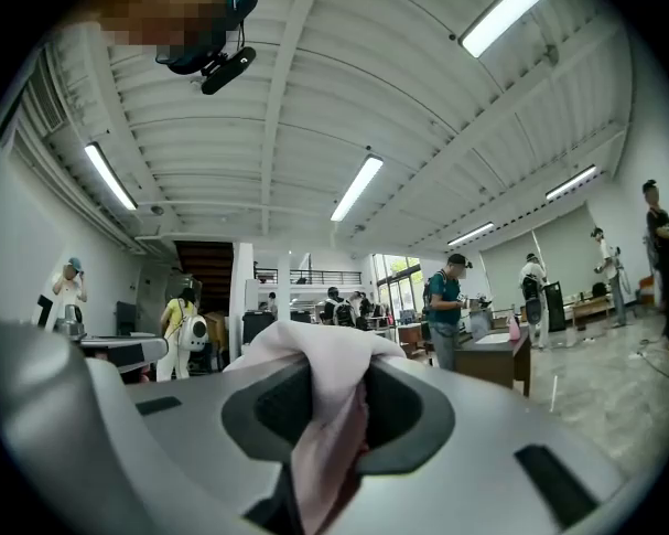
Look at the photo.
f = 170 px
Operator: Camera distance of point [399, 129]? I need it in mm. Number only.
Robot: 1430
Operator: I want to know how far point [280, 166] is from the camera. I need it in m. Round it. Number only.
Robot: 1.85
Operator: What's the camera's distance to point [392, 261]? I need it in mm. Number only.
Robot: 5651
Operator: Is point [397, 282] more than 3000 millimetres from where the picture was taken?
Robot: Yes
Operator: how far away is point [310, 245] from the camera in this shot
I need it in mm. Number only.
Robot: 3470
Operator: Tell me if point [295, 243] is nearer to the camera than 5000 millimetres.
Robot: Yes
